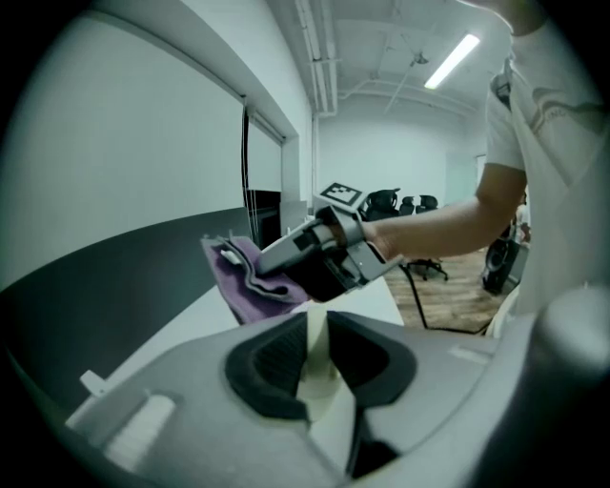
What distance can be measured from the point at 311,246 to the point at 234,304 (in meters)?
0.106

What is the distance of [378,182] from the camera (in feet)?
8.564

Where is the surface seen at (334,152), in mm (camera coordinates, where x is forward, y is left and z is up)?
(2570, -463, 1785)

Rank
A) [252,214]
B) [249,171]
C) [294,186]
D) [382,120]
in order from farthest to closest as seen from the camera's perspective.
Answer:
[382,120], [294,186], [252,214], [249,171]

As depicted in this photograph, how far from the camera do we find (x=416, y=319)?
110.8 cm

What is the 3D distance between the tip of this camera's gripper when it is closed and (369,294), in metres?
0.384

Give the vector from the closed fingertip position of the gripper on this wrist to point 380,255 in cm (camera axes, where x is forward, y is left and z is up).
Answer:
(6.2, -8.1, 3.6)

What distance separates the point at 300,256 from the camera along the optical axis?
168mm

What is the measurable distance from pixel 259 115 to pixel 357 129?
2326 millimetres

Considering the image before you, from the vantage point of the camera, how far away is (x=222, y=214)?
458 mm

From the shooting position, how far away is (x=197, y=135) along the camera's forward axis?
44.9 cm

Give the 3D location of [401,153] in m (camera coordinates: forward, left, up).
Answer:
(2.352, -1.846, 1.800)

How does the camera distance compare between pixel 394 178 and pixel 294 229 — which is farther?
pixel 394 178

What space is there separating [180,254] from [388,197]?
3.784 feet

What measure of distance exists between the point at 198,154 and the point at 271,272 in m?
0.701

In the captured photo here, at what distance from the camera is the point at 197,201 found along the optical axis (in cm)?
52.8

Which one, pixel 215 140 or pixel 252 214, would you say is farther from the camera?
pixel 252 214

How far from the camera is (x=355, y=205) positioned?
0.607 ft

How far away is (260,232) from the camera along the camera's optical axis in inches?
54.26

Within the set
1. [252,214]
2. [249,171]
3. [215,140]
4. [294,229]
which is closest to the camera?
[215,140]

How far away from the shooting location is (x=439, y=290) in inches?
57.84

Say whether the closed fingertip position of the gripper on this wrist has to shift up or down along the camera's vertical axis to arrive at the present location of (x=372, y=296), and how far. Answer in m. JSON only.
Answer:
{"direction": "down", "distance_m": 0.119}

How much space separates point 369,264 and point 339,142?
122.86 inches

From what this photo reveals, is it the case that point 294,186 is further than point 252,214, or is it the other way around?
point 294,186

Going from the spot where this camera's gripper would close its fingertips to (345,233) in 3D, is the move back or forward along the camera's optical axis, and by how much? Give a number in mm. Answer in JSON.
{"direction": "forward", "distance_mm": 55}

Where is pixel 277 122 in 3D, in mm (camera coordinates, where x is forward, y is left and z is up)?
(1097, 310, 1128)

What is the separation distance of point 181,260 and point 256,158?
3.458 ft
